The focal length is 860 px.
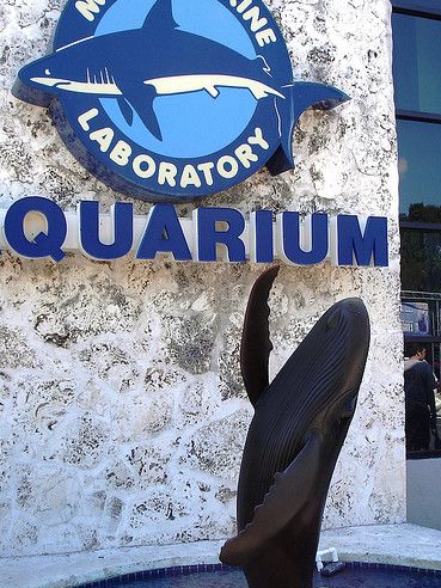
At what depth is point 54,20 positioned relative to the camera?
6075 mm

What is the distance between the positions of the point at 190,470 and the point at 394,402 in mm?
1785

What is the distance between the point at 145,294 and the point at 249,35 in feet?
6.92

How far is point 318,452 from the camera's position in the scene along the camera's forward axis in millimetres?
3305

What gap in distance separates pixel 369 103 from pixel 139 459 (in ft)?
11.1

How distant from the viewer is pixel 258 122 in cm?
640

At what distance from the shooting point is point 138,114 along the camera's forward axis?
20.0 ft

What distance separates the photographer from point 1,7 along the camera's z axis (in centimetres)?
593

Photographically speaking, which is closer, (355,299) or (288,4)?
(355,299)

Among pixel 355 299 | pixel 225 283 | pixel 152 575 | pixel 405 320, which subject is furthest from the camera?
pixel 405 320

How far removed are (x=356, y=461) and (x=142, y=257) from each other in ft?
7.77

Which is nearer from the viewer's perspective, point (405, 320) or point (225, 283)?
point (225, 283)

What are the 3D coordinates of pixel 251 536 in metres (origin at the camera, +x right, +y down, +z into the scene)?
(0.11, 0.88, 3.08)

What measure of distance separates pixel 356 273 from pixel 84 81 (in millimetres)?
2562

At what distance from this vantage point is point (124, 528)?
598 cm

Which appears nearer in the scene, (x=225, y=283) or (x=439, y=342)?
(x=225, y=283)

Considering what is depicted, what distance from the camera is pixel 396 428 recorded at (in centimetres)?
683

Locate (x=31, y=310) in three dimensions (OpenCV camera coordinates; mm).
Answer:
(-1294, 111, 5834)

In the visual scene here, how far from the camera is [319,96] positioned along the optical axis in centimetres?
660

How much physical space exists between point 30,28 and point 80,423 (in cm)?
279

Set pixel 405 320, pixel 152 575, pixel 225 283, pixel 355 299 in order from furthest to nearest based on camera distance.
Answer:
pixel 405 320, pixel 225 283, pixel 152 575, pixel 355 299

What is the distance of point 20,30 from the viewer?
19.6 ft

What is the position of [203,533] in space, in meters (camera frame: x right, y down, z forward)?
(-0.12, 1.74, 6.17)
